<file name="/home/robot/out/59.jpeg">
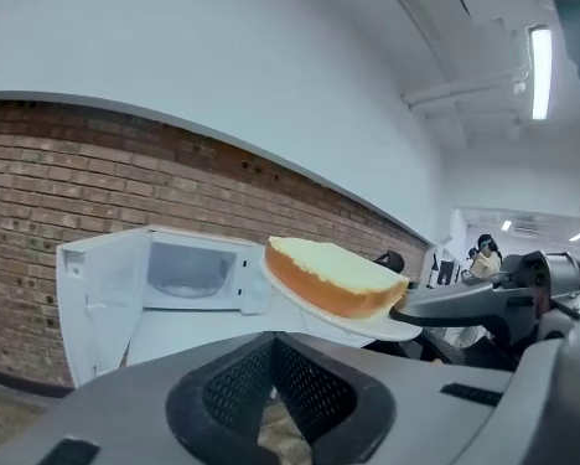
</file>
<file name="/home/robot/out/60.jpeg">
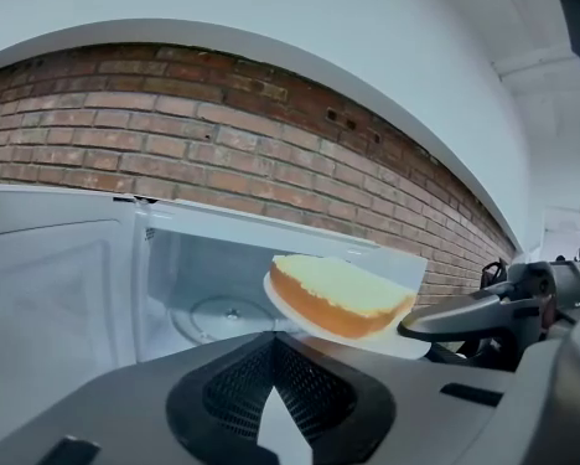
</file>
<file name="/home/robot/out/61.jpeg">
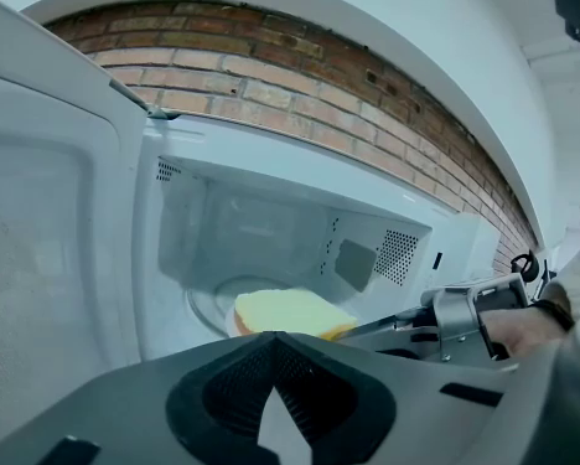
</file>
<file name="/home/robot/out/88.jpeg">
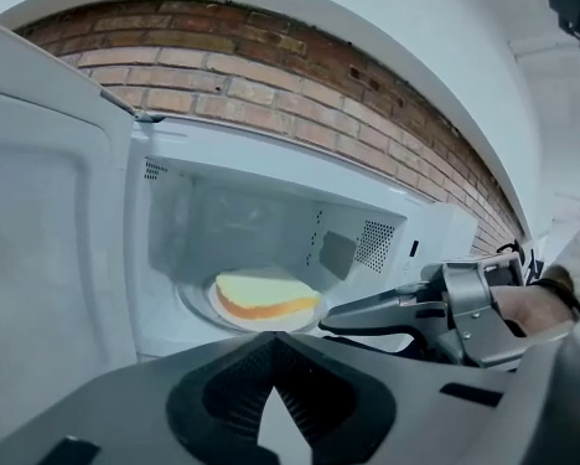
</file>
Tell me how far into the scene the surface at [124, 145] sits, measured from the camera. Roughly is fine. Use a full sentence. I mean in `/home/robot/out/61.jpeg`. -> The surface at [124, 145] has a depth from the camera of 8cm.
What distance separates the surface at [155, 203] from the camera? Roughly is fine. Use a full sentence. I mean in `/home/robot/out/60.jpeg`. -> Relative to the camera, the surface at [155, 203] sits at a depth of 17cm.
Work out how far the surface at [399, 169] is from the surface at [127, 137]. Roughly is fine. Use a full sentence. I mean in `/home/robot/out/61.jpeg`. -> The surface at [127, 137] lies at a distance from the surface at [399, 169] of about 62cm.
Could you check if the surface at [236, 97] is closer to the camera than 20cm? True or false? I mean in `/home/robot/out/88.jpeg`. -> False.
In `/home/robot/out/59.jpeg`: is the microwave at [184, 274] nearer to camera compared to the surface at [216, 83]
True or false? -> True.
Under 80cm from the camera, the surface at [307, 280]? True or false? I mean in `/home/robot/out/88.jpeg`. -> True.
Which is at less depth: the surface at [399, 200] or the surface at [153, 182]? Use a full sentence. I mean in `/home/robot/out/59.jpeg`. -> Between the surface at [399, 200] and the surface at [153, 182], the one closer to the camera is the surface at [153, 182].
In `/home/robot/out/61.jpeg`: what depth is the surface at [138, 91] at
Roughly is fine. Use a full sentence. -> From the lens, the surface at [138, 91] is about 29cm away.
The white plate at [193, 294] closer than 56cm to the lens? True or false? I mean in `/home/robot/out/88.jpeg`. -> True.
